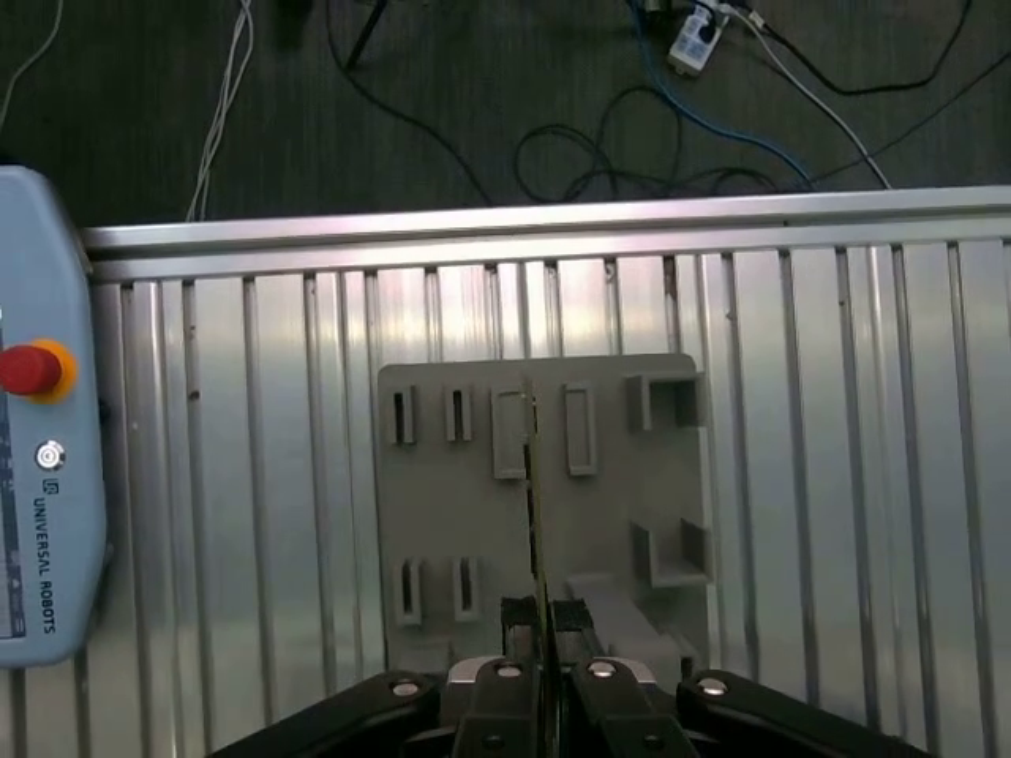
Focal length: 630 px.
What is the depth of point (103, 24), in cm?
126.3
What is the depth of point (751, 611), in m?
0.416
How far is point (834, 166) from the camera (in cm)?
128.9
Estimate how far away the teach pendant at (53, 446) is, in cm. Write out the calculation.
True span ~ 27.8 cm
Opposite edges: (53, 195), (53, 664)
Span in the image = 664 - 195 = 469 px
Depth = focal length * true span / span in the image = 630 * 27.8 / 469 = 37.3 cm
